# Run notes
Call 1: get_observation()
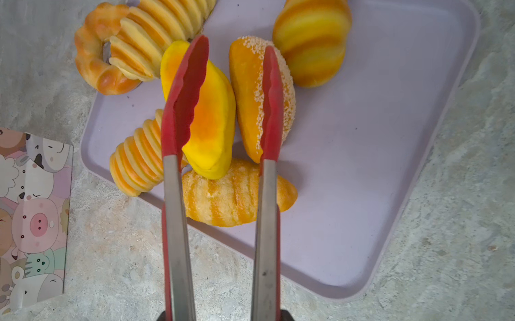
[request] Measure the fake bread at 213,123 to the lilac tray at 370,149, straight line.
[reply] Roughly 14.9cm in a straight line.
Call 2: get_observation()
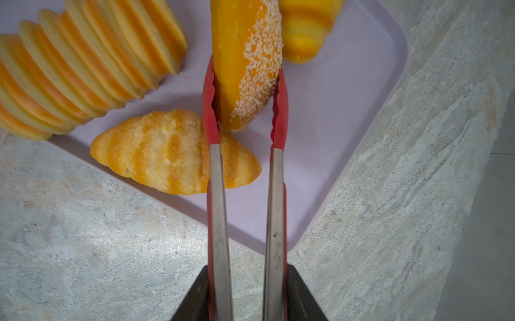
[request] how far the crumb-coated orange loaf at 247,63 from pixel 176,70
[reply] The distance is about 6.6cm.
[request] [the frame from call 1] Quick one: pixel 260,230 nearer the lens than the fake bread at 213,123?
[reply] yes
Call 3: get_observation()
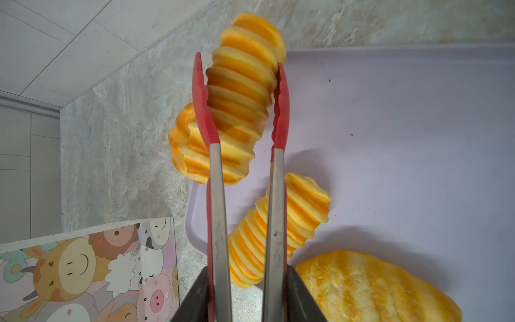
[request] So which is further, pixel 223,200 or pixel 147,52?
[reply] Pixel 147,52 is more distant.
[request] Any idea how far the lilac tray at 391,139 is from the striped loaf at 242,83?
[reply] Roughly 15.6cm.
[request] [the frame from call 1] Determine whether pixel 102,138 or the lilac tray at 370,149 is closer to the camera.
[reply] I'd say the lilac tray at 370,149.
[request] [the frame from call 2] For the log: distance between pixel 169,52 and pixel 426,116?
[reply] It comes to 29.3cm.
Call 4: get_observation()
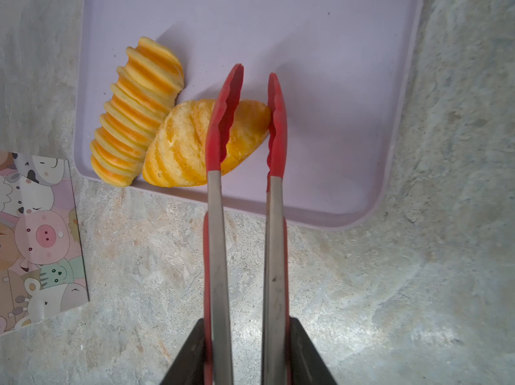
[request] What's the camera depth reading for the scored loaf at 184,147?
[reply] Depth: 17.0cm.
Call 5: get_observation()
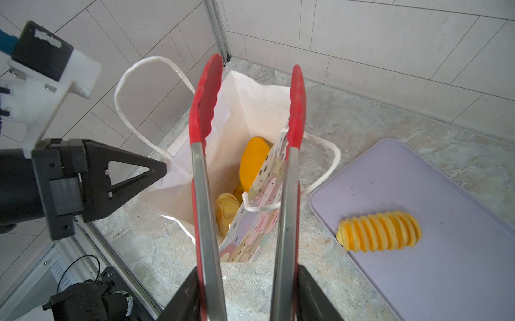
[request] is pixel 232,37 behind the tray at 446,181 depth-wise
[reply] yes
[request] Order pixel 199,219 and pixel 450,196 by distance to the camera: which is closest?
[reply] That's pixel 199,219.
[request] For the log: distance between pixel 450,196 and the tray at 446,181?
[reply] I get 3.1cm.
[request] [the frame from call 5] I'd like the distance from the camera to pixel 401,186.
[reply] Somewhere near 40.4cm.
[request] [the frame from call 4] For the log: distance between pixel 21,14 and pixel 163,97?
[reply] Around 44.8cm, point to point.
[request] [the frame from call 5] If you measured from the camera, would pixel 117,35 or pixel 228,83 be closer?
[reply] Pixel 228,83 is nearer the lens.
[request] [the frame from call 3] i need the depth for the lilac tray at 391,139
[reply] It's roughly 17.6cm from the lens.
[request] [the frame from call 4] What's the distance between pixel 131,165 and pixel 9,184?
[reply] Around 18.0cm.
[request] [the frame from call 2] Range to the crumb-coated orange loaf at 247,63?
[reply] Maybe 12.1cm.
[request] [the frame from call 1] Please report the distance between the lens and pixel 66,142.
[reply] That's 32.2cm.
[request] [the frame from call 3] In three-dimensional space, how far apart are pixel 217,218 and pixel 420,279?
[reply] About 20.2cm, straight-line.
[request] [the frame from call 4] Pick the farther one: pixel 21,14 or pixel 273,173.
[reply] I'd go with pixel 21,14.
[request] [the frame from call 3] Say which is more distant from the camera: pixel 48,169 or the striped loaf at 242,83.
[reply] Pixel 48,169.
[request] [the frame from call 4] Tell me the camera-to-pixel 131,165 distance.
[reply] Estimated at 23.1cm.
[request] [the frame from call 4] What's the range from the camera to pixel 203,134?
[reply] Pixel 203,134 sits about 16.8cm away.
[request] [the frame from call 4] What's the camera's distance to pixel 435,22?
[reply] About 15.1cm from the camera.
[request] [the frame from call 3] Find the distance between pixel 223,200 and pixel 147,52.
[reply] Around 40.3cm.
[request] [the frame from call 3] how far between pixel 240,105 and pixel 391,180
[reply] Close to 16.1cm.
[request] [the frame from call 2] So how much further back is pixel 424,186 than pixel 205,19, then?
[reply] About 7.5cm.
